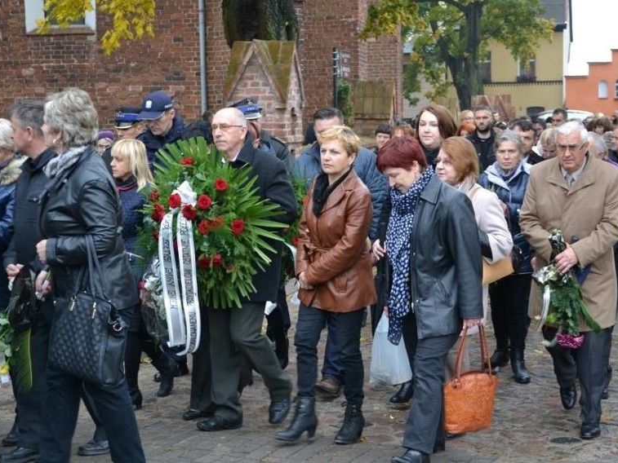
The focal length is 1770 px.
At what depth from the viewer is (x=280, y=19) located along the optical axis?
2602cm

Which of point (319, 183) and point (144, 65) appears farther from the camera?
point (144, 65)

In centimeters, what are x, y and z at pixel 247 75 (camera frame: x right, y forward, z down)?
(-83, 2411, -212)

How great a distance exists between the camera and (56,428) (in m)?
9.52

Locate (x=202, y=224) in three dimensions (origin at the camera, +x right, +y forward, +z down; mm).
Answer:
(-673, 11249, -44)

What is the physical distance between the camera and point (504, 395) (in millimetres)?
13581

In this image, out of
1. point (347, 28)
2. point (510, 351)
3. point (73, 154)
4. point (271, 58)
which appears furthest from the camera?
point (347, 28)

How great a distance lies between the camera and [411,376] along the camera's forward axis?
1281 centimetres

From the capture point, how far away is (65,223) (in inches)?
363

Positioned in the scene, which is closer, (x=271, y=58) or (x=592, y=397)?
(x=592, y=397)

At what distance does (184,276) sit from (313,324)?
0.88 m

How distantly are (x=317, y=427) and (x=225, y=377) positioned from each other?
2.36 ft

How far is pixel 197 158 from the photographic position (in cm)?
1170

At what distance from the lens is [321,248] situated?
37.6 feet

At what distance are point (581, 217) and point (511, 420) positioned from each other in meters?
1.65

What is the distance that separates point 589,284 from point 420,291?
1.84m

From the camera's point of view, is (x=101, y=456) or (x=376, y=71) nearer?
(x=101, y=456)

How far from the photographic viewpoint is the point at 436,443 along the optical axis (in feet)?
36.1

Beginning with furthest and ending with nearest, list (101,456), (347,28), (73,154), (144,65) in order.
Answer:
(347,28) > (144,65) > (101,456) > (73,154)

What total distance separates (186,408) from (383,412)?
4.78 ft

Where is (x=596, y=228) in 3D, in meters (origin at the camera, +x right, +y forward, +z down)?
(1.88, 11.62, -0.02)

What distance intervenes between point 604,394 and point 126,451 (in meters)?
5.00

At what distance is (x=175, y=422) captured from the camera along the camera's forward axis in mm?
12432
